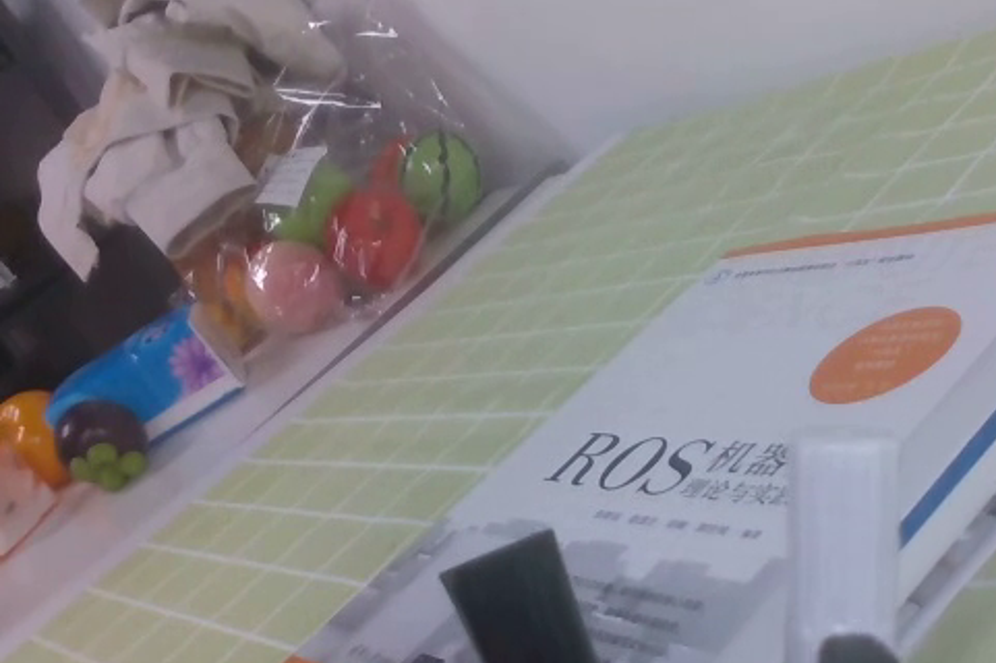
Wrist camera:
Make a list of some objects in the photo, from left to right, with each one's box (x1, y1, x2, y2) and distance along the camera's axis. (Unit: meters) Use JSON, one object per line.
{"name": "beige cloth", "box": [37, 70, 255, 280], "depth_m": 1.112}
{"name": "toy mangosteen", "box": [56, 400, 149, 491], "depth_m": 0.962}
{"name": "beige cloth", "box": [87, 15, 257, 106], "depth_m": 1.097}
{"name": "red toy fruit", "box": [325, 189, 422, 290], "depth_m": 1.026}
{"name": "red toy fruit", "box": [371, 137, 412, 189], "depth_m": 1.101}

